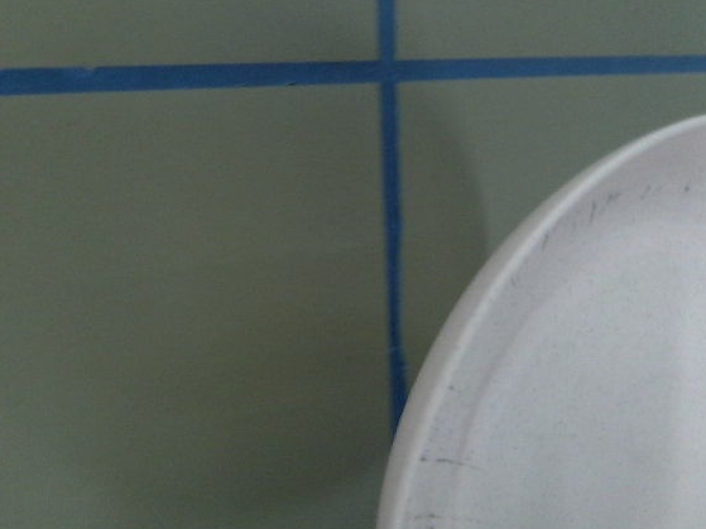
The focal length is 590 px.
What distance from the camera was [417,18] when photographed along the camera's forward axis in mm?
285

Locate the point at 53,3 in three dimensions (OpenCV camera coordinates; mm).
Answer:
(-117, -103, 225)

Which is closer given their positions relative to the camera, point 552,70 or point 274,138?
point 274,138

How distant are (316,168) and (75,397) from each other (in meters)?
0.146

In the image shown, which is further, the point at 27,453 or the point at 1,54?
the point at 27,453

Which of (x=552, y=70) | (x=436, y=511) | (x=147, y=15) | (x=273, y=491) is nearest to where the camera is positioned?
(x=436, y=511)

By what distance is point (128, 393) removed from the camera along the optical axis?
0.255 metres

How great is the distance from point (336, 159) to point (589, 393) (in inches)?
5.97

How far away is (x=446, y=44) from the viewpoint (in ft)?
0.961

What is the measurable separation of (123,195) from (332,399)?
139mm

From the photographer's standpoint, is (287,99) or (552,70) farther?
(552,70)

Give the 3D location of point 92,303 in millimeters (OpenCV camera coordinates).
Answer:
(-110, 17, 245)

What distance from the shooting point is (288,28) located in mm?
262

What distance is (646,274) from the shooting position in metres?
0.198

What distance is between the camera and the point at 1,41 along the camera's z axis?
0.722 ft

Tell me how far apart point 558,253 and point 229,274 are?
148 mm

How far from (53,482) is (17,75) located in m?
0.169

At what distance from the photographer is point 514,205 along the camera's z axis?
12.64 inches

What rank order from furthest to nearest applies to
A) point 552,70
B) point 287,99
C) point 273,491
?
point 552,70, point 273,491, point 287,99

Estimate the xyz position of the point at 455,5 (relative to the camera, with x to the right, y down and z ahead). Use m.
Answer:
(0.051, -0.129, 0.292)

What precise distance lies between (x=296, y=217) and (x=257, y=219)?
0.061 feet

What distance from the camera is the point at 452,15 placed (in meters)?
0.292

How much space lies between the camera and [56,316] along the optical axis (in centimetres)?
24.0
